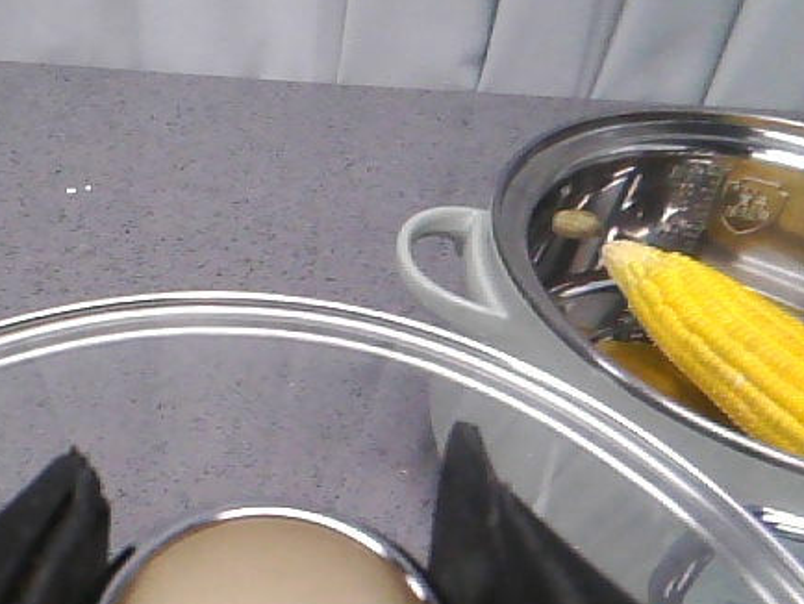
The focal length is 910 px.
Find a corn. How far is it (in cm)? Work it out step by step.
Pixel: (788, 388)
Endpoints: (712, 400), (779, 306)
Apparent span = sqrt((779 - 712)^2 + (400 - 306)^2) = 115 px
Actual span ≈ 4.8 cm
Depth = focal length * actual span / apparent span = 910 * 4.8 / 115 = 38.0 cm
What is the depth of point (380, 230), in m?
0.583
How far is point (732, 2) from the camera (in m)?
0.714
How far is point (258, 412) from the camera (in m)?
0.441
